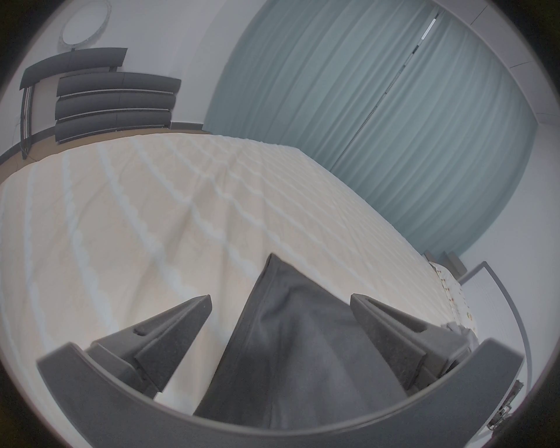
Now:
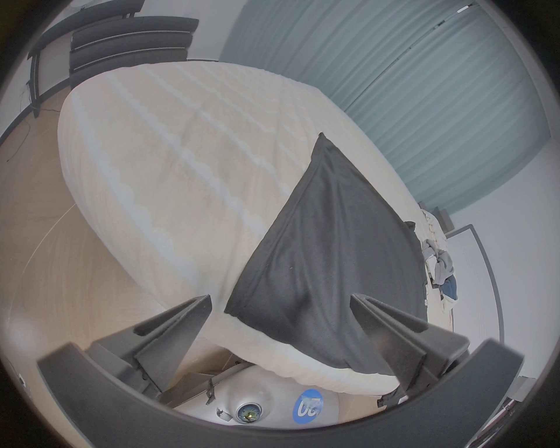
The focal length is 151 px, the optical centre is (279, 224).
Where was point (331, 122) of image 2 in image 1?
[306, 202]
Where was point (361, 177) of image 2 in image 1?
[354, 322]
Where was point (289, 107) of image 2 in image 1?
[217, 205]
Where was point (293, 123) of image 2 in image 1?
[205, 253]
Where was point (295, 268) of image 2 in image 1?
out of view
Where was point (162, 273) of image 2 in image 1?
out of view
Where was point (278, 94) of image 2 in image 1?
[213, 176]
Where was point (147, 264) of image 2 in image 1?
out of view
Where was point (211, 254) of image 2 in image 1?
out of view
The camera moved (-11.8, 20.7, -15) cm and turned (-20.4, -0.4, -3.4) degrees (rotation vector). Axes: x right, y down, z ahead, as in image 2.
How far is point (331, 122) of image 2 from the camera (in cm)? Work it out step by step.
In image 1: (306, 202)
Lens distortion: too large to triangulate
Depth by eye ≈ 50.8 cm
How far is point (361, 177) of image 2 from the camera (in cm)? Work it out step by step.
In image 1: (354, 322)
Lens distortion: too large to triangulate
Depth by eye ≈ 37.5 cm
